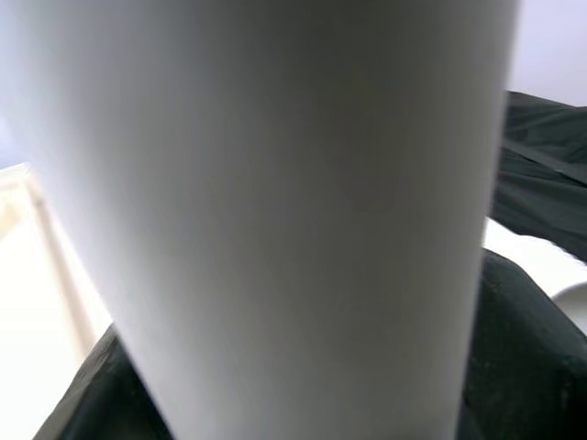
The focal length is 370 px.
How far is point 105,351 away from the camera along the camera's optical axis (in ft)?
0.21

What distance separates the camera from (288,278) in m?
0.05

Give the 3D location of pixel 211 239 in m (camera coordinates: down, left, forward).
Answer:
(0.003, 0.011, 0.052)

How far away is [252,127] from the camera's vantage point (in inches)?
1.76

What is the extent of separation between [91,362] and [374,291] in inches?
1.97

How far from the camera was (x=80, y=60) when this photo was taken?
46 millimetres

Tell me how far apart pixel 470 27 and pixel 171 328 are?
0.197ft

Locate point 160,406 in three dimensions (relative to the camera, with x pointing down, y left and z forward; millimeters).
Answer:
(35, 24, 66)

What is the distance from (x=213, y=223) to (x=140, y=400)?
0.125 feet

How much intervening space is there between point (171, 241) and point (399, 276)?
33 mm

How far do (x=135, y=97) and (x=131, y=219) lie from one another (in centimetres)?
1.7

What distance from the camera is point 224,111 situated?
0.147 feet

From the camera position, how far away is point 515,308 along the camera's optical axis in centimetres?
6.2

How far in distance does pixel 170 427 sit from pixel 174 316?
0.99 inches

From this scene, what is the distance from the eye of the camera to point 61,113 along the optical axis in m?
0.05

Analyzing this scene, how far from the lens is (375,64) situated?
4.2 centimetres

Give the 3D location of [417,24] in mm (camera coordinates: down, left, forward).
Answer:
(-21, -14, 40)

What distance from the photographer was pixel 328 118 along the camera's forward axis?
4.3 cm
